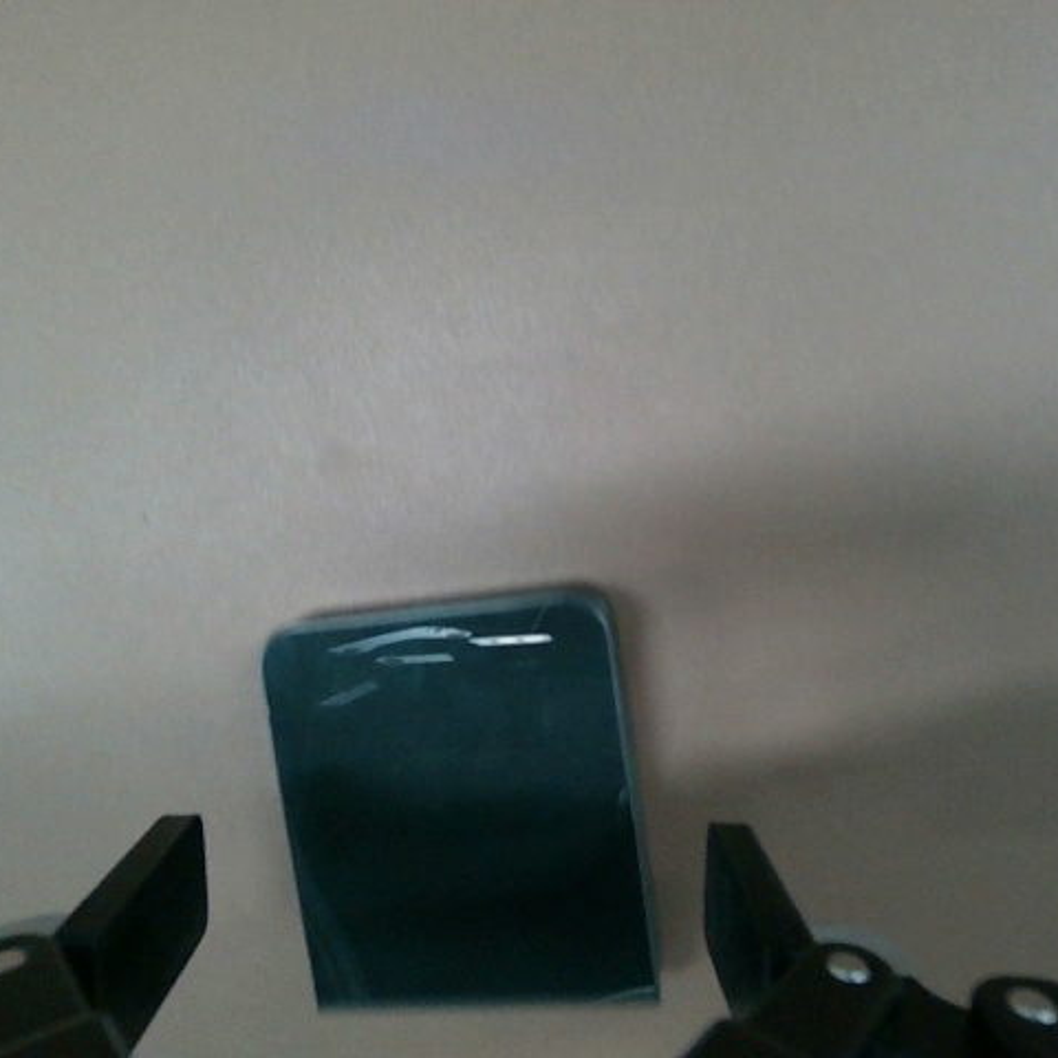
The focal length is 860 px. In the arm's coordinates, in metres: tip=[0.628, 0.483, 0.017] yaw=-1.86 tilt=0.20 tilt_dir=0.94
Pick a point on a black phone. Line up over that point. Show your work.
Black phone: at (459, 796)
Going straight down, the gripper lands at: (472, 827)
Gap right in the picture ≈ -0.003 m
Gap up in the picture ≈ 0.006 m
Picture right, in the arm's axes = (cos(yaw), sin(yaw)) = (cos(-1.86), sin(-1.86)) = (-0.285, -0.958)
Picture up, in the arm's axes = (-sin(yaw), cos(yaw)) = (0.958, -0.285)
Move = gap right * picture right + gap up * picture up = -0.003 * (-0.285, -0.958) + 0.006 * (0.958, -0.285) = (0.007, 0.001) m
Goal = tip + move = (0.628, 0.483) + (0.007, 0.001) = (0.635, 0.484) m
Distance to move = sqrt(0.007^2 + 0.001^2) = 0.007 m
Lined up to begin with (within 0.02 m)? 0.007 < 0.02, so yes
